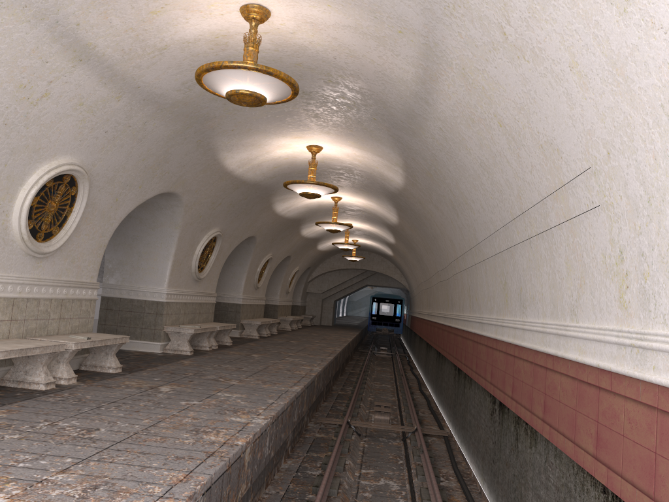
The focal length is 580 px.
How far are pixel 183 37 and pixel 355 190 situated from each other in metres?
8.16

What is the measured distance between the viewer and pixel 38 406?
555 cm

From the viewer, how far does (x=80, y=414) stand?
536cm

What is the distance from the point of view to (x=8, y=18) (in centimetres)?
477

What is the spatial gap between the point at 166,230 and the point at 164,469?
7.57 meters

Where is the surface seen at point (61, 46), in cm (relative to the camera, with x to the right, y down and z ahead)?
(-255, -190, 541)

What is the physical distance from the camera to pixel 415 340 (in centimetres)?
2614

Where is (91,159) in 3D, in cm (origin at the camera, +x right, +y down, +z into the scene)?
(-302, -114, 720)

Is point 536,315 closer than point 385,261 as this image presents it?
Yes

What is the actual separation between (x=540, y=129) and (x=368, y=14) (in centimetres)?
198

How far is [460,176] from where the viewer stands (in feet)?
23.3

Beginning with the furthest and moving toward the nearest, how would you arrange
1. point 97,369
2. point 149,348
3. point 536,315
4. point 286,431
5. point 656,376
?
point 149,348
point 97,369
point 286,431
point 536,315
point 656,376

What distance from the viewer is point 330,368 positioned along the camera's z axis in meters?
12.8

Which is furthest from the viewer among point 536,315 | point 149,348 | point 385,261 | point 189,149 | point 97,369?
point 385,261

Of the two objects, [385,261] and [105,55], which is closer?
[105,55]

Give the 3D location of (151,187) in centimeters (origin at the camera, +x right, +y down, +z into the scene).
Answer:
(-284, -99, 899)

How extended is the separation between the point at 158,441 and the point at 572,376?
3230 millimetres

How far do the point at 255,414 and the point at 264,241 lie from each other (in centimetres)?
1128

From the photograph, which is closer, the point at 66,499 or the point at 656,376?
the point at 656,376

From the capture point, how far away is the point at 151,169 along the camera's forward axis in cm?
860

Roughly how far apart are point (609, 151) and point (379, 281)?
28.6 metres

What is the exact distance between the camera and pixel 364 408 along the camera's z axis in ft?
43.7

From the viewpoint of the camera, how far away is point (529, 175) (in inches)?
188
